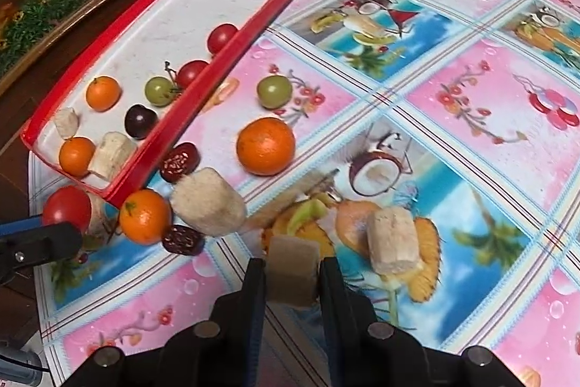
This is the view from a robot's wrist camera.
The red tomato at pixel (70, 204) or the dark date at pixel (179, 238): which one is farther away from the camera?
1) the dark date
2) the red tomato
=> 1
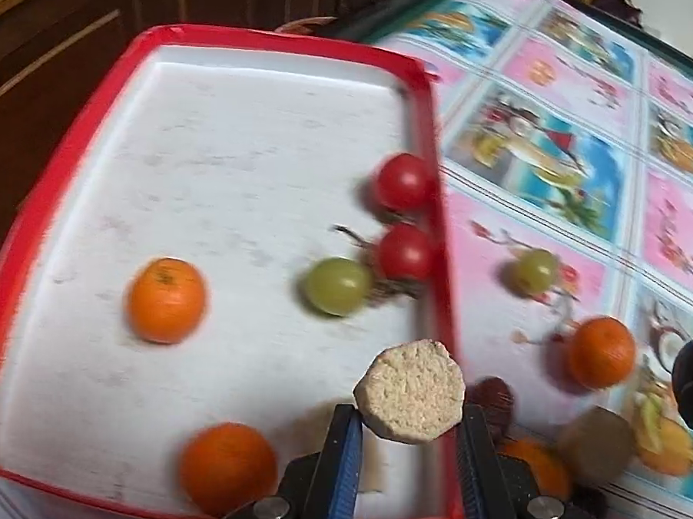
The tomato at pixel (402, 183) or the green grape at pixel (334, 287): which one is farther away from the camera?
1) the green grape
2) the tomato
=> 2
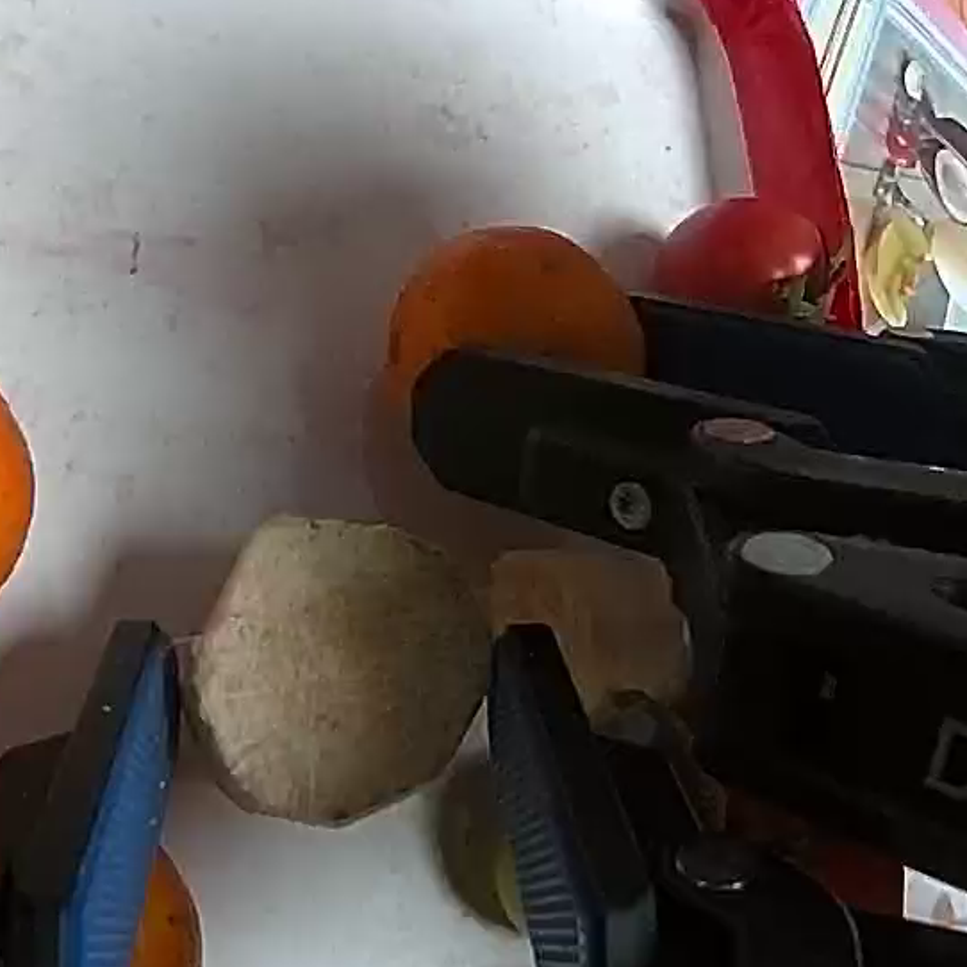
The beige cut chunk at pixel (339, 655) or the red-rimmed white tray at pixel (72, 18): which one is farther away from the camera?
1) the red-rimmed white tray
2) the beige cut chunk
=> 1
